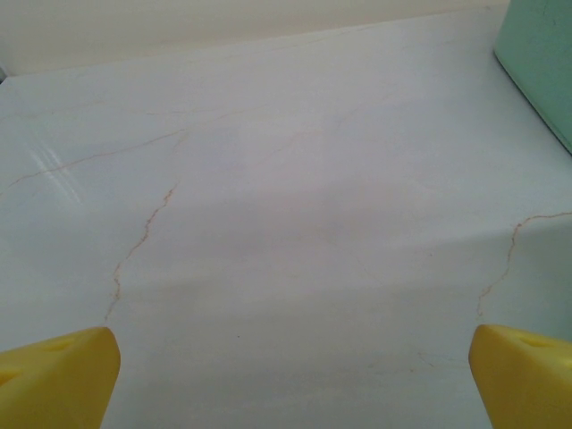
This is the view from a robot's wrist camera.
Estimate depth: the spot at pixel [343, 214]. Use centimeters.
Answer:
20.7 cm
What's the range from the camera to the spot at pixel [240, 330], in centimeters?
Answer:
16.5 cm
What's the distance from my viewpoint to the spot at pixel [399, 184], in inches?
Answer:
8.6 in
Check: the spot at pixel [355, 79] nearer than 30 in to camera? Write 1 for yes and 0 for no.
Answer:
1
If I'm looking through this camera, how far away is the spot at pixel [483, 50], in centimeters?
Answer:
32.1 cm
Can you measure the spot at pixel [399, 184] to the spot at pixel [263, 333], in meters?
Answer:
0.123 m
